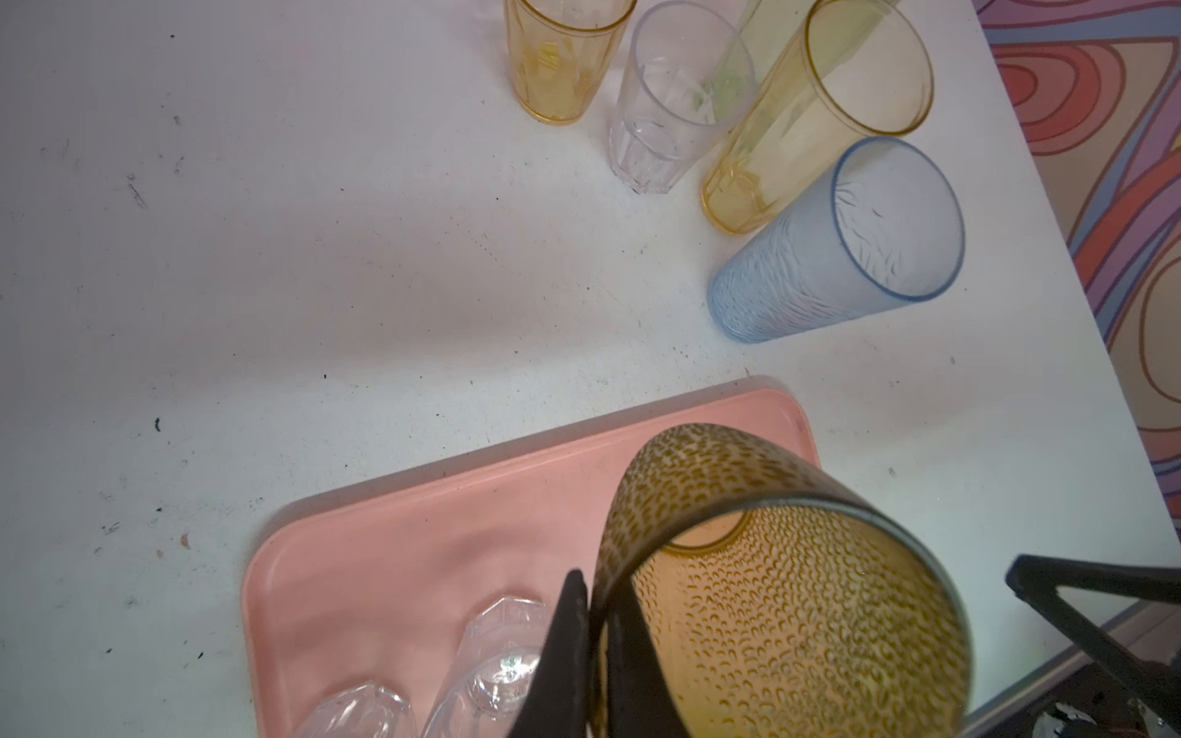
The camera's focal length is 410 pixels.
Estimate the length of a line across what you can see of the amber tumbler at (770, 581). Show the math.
True span ≈ 6.8 cm
Endpoints: (594, 581), (949, 581)
Span in the image = 949 - 594 = 355 px
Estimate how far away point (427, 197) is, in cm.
29.5
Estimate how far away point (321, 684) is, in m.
0.235
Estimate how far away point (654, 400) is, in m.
0.310
